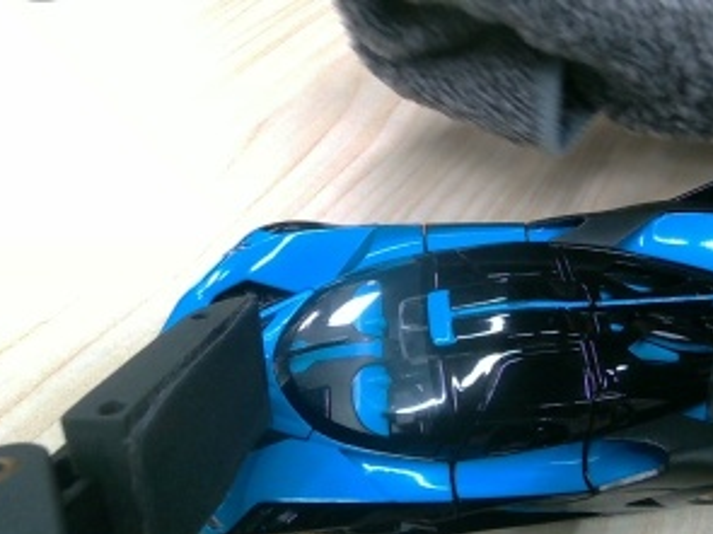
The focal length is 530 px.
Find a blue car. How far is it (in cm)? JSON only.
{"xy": [489, 351], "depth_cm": 9.6}
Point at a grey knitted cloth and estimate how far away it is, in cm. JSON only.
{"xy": [702, 68], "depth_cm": 11.4}
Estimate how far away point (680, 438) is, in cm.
9.6
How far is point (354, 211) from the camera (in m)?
0.157
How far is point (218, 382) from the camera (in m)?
0.075
